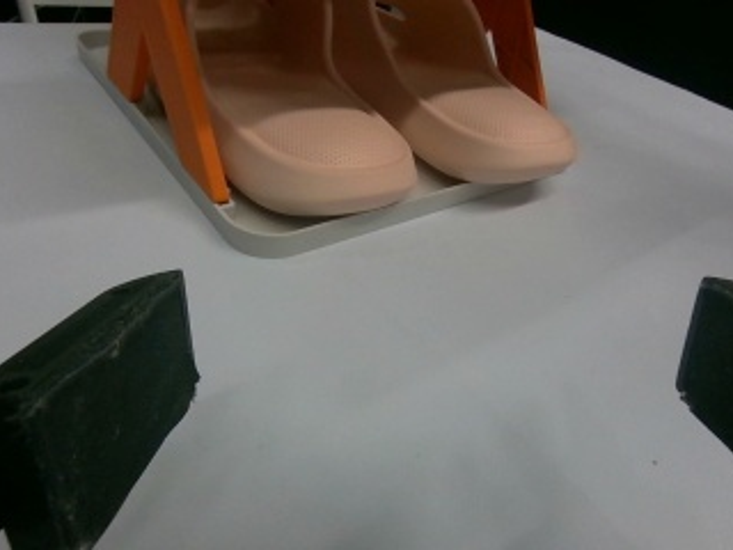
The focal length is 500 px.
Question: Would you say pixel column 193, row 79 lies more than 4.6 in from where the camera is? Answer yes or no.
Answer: Yes.

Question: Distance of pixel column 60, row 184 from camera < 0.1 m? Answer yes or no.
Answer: No.

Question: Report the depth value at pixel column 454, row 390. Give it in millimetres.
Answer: About 173 mm.

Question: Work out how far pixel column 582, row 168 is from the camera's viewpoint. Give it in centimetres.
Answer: About 33.2 cm.

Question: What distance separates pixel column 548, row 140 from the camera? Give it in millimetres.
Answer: About 257 mm.

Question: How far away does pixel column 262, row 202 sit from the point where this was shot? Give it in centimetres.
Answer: About 21.9 cm.

